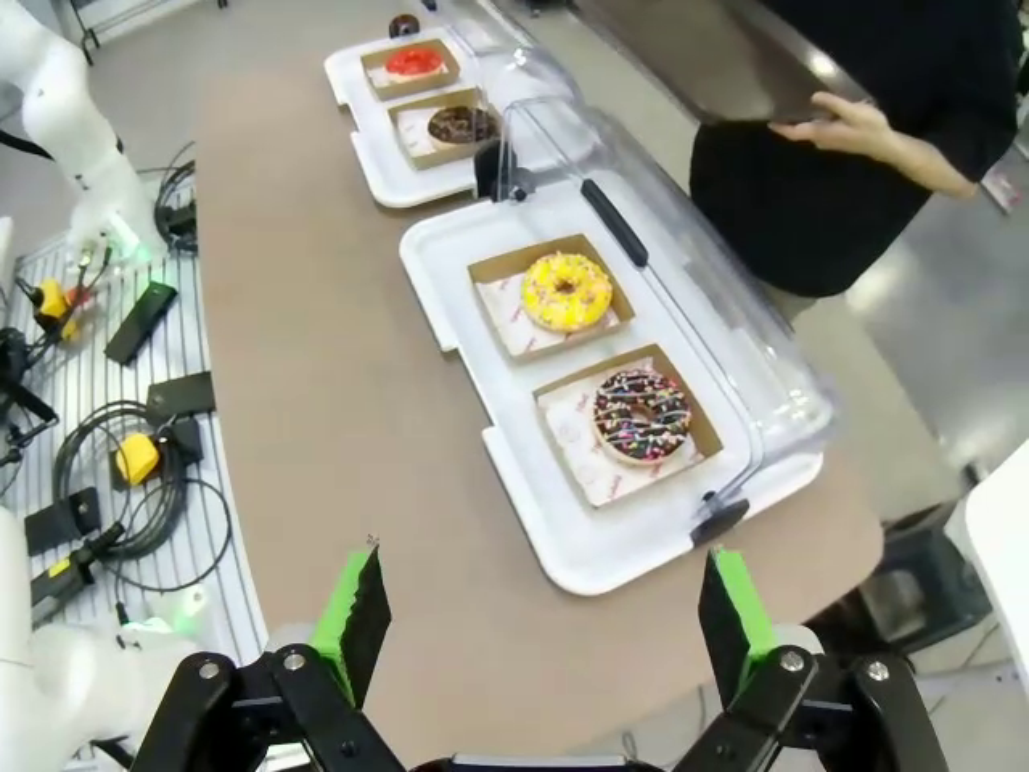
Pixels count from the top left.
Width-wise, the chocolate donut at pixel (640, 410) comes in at ninety-one millimetres.
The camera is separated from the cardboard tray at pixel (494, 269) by six hundred twenty-nine millimetres.
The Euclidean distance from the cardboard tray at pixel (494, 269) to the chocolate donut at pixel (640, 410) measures two hundred twenty-nine millimetres.
